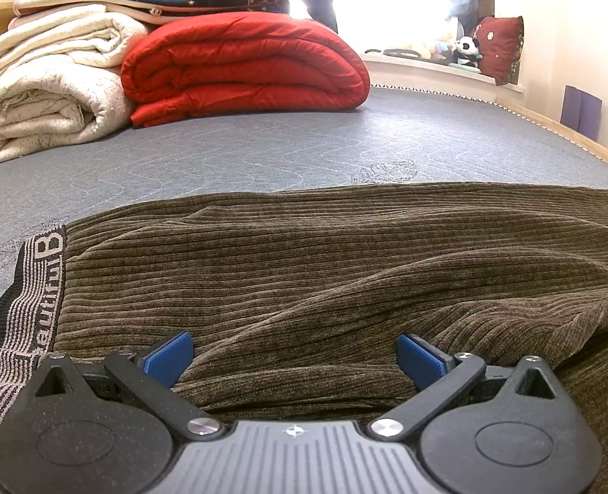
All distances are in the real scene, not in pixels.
1. Measure the straight-line distance from the spot at (105,451) to the spot at (336,407).
They're about 11.1 centimetres apart.
2. How far does the camera sit from the spot at (207,243)?
Estimated at 20.4 centimetres.
3. How much distance separates the camera from the spot at (531,115)?
It's 99.1 centimetres away.
